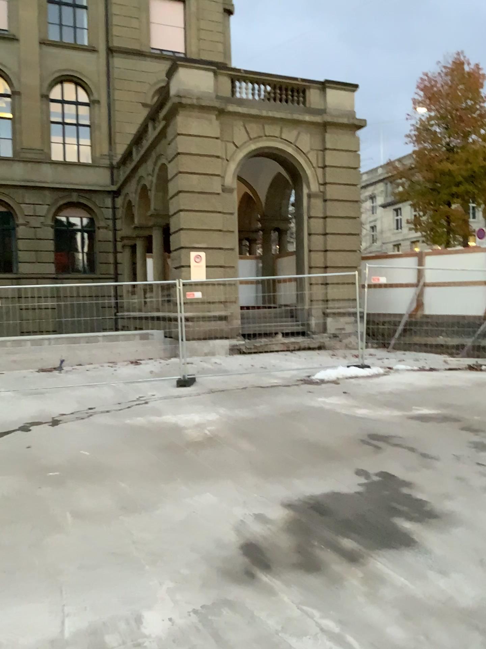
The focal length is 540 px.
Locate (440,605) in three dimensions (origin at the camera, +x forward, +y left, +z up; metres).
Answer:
(2.61, -0.96, -1.40)

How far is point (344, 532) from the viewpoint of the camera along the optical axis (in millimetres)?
3449

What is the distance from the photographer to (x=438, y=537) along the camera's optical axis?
3330 mm

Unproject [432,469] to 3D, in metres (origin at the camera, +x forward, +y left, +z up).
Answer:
(4.59, -1.63, -1.29)

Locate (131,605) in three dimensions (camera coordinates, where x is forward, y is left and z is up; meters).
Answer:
(2.72, 0.56, -1.46)

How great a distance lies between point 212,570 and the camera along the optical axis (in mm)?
3043

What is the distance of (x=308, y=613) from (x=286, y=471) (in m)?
2.11

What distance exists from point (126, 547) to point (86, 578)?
1.27 feet

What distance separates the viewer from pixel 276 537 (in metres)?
3.43

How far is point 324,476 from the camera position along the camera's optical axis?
14.9 feet

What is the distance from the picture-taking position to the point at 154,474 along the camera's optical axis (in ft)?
15.6

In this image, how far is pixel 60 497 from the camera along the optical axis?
4305 millimetres

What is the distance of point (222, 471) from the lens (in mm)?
4773

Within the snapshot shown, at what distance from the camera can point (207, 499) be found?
413 cm
